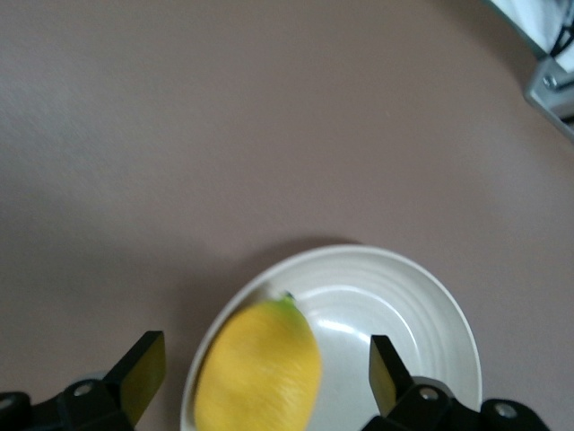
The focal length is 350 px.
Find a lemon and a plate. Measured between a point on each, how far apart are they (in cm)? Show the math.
Lemon: pixel (261, 368), depth ≈ 15.9 cm
Plate: pixel (413, 306), depth ≈ 24.1 cm
Difference in the image plane ≈ 9.9 cm
Depth difference = 24.1 - 15.9 = 8.2 cm
Total distance = sqrt(difference in the image plane^2 + depth difference^2) = sqrt(9.9^2 + 8.2^2) = 12.9 cm
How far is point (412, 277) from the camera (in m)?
0.235
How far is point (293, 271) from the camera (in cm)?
21.6
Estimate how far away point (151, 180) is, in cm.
21.1
